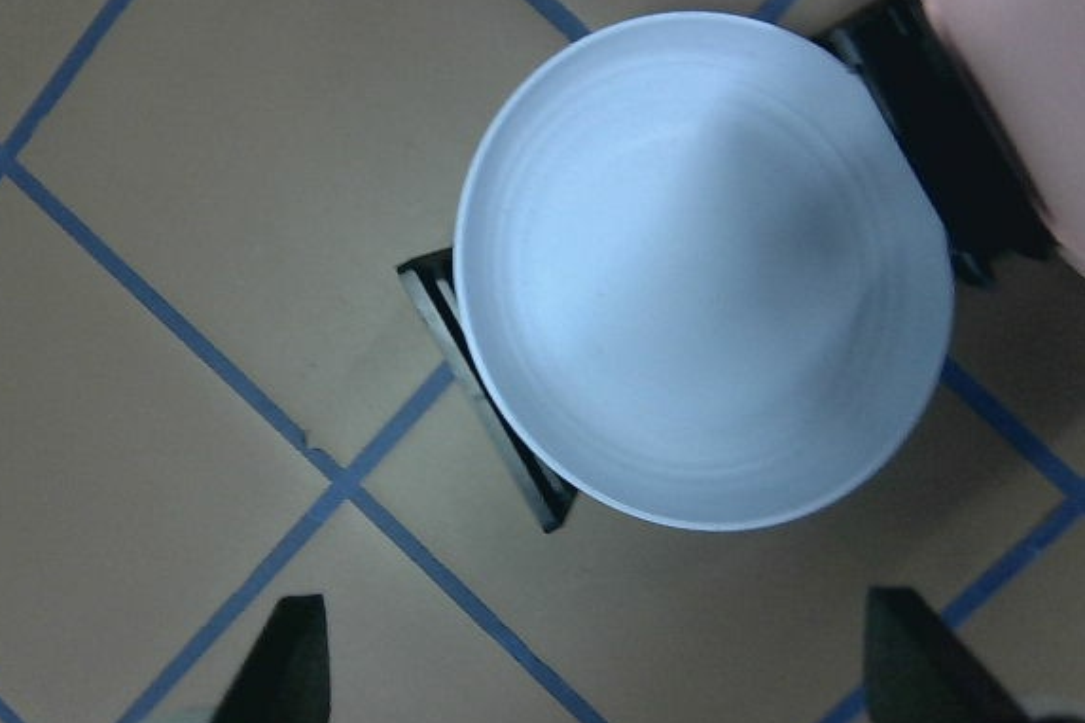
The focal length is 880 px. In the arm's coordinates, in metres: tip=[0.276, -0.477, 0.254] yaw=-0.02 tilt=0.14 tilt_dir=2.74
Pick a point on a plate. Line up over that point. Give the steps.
Plate: pixel (703, 284)
Where the gripper would land: (621, 397)
Offset right in the image: about 0.036 m
Offset up in the image: about 0.047 m
Image right, in the arm's axes = (cos(yaw), sin(yaw)) = (cos(-0.02), sin(-0.02)) = (1.000, -0.020)
Image up, in the arm's axes = (-sin(yaw), cos(yaw)) = (0.020, 1.000)
Move = offset right * image right + offset up * image up = 0.036 * (1.000, -0.020) + 0.047 * (0.020, 1.000) = (0.037, 0.046) m
New position = tip + move = (0.276, -0.477) + (0.037, 0.046) = (0.313, -0.431) m
Distance to move = sqrt(0.037^2 + 0.046^2) = 0.059 m
Lined up before the move (within 0.02 m)? 0.059 >= 0.02, so no
